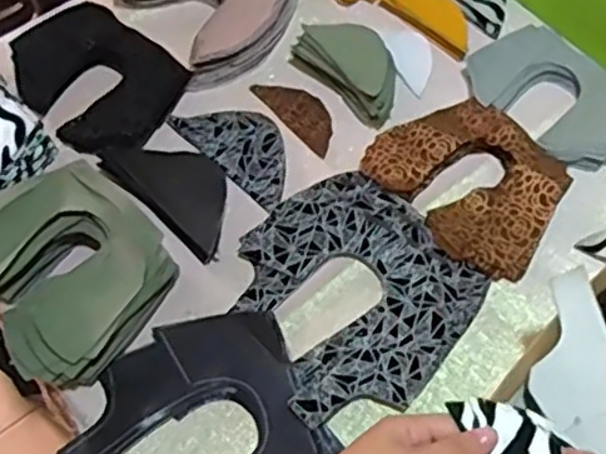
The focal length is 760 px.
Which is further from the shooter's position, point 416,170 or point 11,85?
point 11,85

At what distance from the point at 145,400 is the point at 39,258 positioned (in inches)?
6.18

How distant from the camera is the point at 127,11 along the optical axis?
80.0cm

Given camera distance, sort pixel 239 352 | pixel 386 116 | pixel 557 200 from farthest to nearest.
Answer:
pixel 386 116
pixel 557 200
pixel 239 352

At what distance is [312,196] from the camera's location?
676 millimetres

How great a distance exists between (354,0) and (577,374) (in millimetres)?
473

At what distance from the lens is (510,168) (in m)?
0.688

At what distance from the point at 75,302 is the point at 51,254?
0.233 feet

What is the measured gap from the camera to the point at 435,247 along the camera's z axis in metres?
0.646

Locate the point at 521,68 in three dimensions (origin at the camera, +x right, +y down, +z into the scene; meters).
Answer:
(0.210, -0.152, 0.729)

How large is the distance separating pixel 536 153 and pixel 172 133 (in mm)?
343

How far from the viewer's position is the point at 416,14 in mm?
786

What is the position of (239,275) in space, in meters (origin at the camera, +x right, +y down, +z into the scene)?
(-0.054, 0.043, 0.654)

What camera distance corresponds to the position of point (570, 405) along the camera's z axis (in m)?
0.500

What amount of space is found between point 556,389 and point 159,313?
32.4 cm

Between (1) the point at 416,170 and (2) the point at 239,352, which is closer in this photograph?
(2) the point at 239,352

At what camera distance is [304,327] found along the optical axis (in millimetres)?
629

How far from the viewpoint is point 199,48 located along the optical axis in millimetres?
734

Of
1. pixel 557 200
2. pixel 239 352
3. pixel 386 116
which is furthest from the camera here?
pixel 386 116

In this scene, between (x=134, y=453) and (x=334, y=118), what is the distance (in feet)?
1.176

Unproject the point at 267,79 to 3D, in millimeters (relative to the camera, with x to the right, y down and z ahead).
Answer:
(-36, -150, 780)

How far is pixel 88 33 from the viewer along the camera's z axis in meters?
0.763
